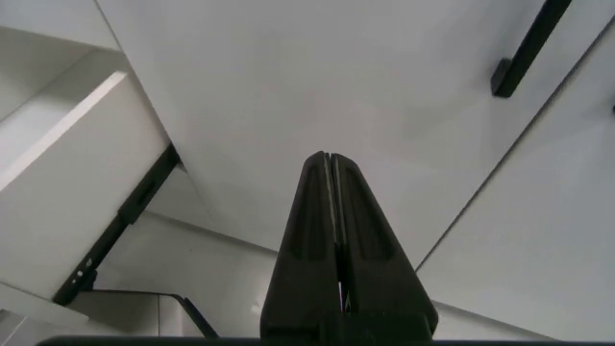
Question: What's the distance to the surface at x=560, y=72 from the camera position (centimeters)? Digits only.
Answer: 22.6

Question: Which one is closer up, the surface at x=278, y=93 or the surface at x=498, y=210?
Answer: surface at x=278, y=93

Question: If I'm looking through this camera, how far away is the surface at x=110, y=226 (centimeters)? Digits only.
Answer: 40.4

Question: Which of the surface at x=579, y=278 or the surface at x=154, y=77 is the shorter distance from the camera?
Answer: surface at x=154, y=77

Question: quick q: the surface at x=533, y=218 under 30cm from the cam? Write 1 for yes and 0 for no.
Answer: 0

